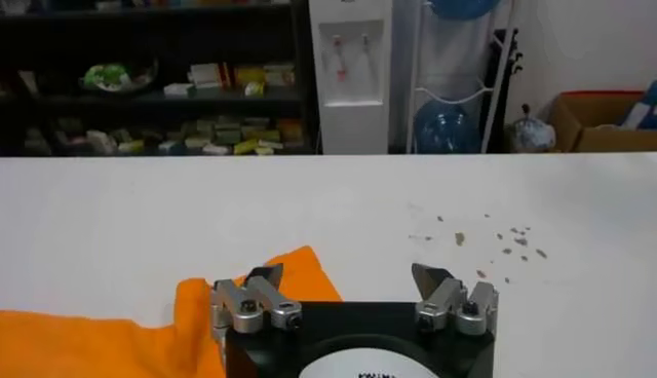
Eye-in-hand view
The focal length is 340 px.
Guess how far the surface at x=279, y=158 is from the lens.
a: 3.2 feet
b: 0.7 feet
c: 1.5 feet
d: 6.9 feet

c

Measure the orange cloth @ x=133, y=335 to the surface at x=285, y=83, straight line.
a: 2.6 feet
b: 1.4 feet
c: 4.9 feet

c

depth check: the surface at x=381, y=19 beyond the orange cloth @ x=133, y=335?
a: Yes
b: No

a

I need to know which of the surface at x=44, y=305 and the surface at x=285, y=83 is farther from the camera.
a: the surface at x=44, y=305
b: the surface at x=285, y=83

b

Need depth of the surface at x=621, y=35 from the camera.
a: 4.7 feet
b: 2.5 feet
c: 9.0 feet

a

which of the surface at x=583, y=136 and the surface at x=67, y=92 does the camera see from farther away
a: the surface at x=67, y=92
b: the surface at x=583, y=136

a

Estimate the true distance between the surface at x=621, y=35 and the surface at x=583, y=136.
a: 1.7 feet
b: 7.0 feet
c: 2.7 feet
d: 4.3 feet

a

